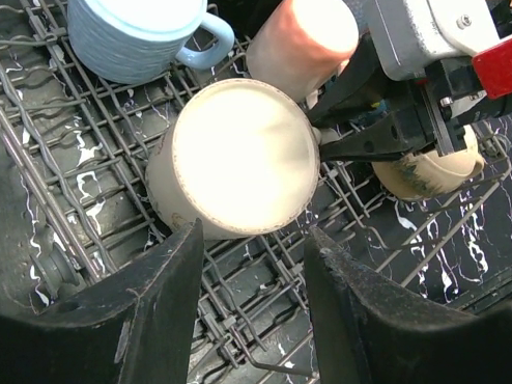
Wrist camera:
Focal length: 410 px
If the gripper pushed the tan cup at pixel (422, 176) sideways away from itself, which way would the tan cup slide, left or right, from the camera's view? Right.
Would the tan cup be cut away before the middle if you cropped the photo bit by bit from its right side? Yes.
